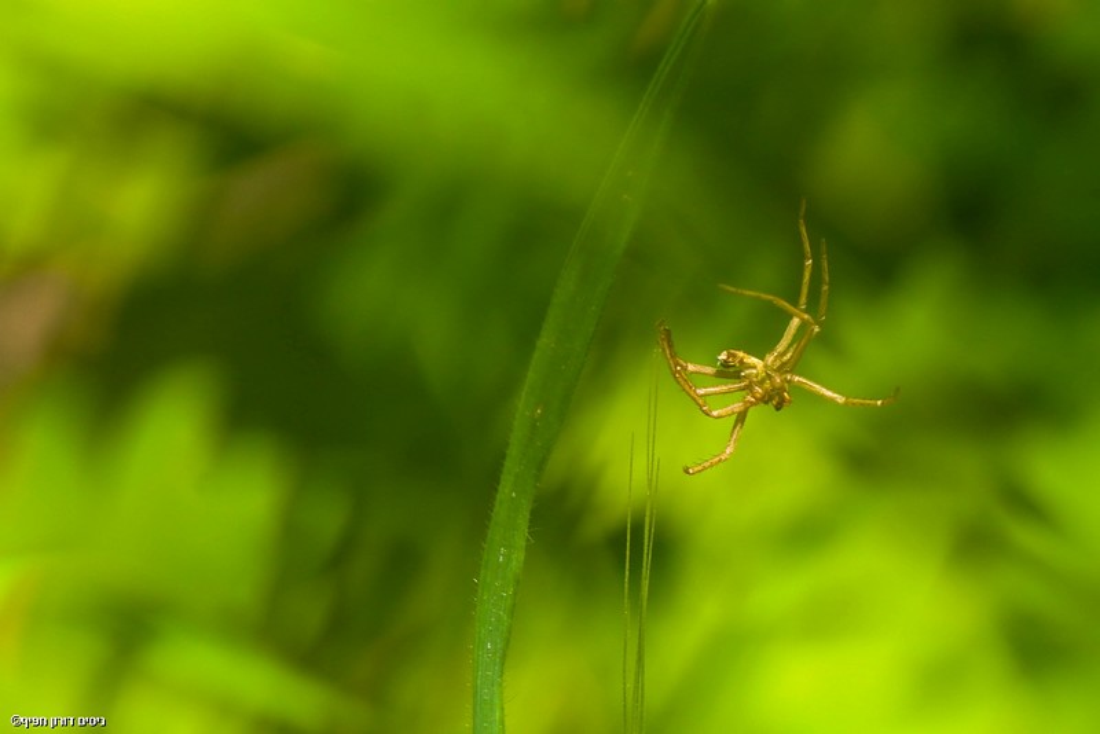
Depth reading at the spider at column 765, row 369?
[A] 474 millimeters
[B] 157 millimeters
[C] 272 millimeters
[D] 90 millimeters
D
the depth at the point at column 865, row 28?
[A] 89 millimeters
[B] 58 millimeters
A
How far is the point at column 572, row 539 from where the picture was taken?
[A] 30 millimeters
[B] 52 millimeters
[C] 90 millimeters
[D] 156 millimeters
C
